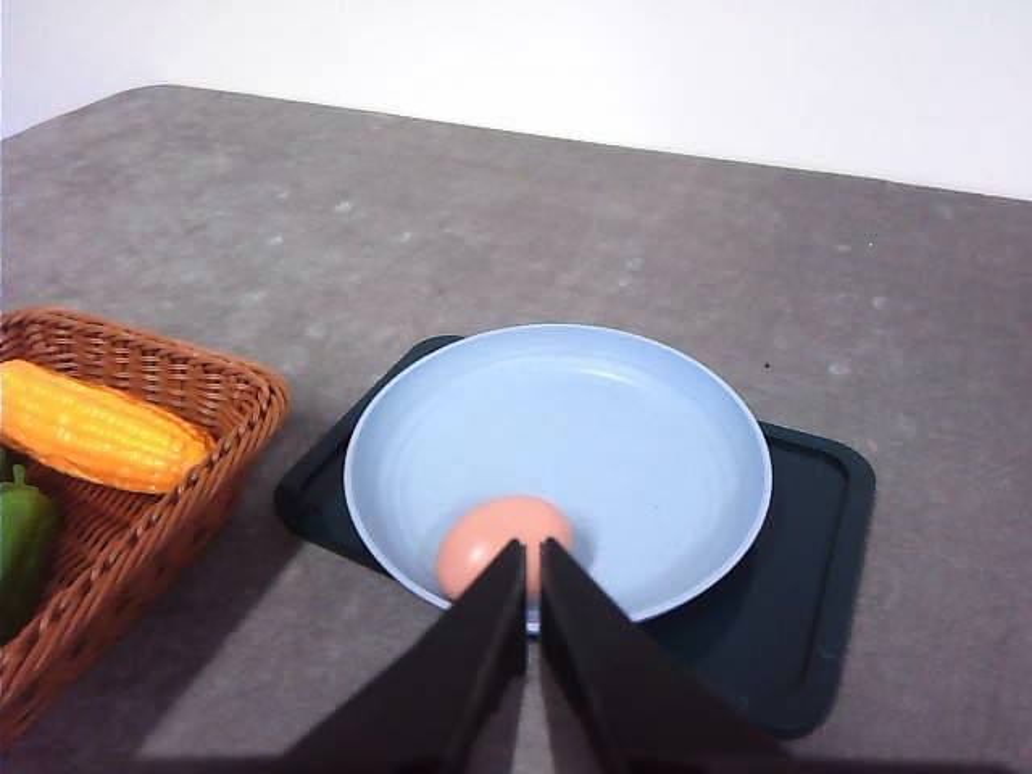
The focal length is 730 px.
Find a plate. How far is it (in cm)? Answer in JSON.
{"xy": [603, 423], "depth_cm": 39.0}
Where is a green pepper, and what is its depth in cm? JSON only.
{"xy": [29, 520], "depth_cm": 30.6}
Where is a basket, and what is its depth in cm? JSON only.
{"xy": [126, 540], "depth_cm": 27.2}
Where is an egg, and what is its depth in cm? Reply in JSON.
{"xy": [521, 516], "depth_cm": 29.6}
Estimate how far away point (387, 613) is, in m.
0.32
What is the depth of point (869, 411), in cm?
40.6
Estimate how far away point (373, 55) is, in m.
0.75
